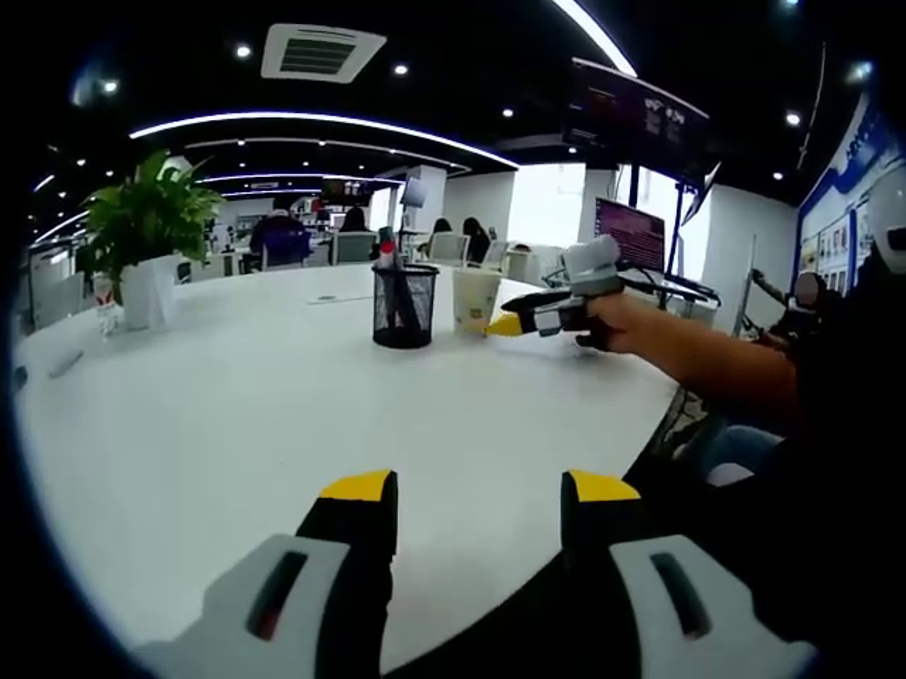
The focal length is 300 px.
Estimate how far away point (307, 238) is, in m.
2.250
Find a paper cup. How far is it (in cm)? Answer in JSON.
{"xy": [476, 286], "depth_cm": 41.1}
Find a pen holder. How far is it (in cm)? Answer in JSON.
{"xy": [404, 290], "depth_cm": 35.3}
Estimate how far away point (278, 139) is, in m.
3.315
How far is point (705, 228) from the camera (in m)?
3.090
